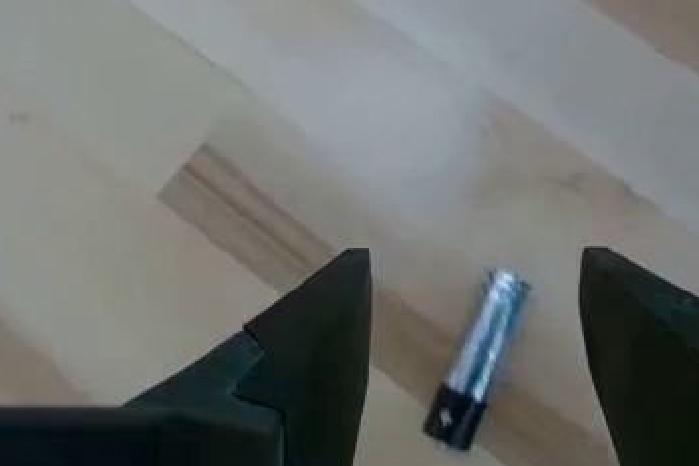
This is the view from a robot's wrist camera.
Query: Homework: in the wrist camera image, how far above or below the gripper axis is the silver-and-black AA battery at <455, 413>? Reply in plain English.
Result: Looks like 70 millimeters down.
Query: How far forward along the tool axis does the silver-and-black AA battery at <455, 413> sit relative to the gripper's fingertips? Reply in plain English.
Result: Something like 47 millimeters.
